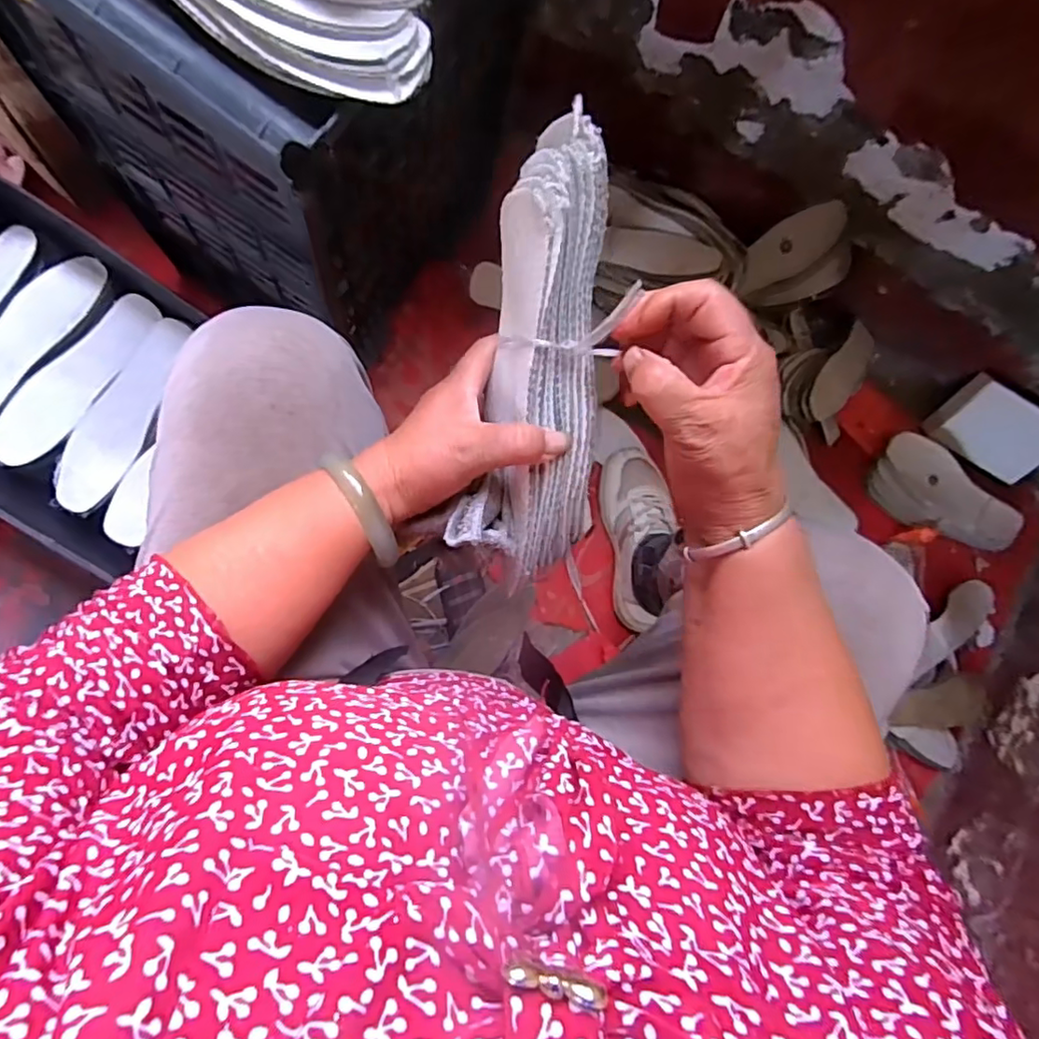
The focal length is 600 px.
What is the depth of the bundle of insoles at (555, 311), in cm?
33.8
